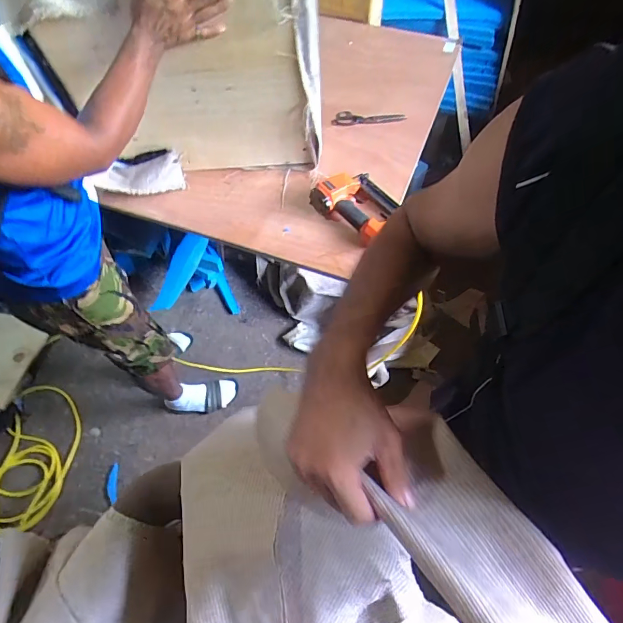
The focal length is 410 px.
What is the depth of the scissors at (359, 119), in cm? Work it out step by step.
Edges: (334, 118), (406, 118)
Actual size parallel to the image plane ≈ 20.3 cm
Apparent size = 406 - 334 = 72 px
Depth = focal length × actual size / apparent size = 410 × 20.3 / 72 = 115.6 cm
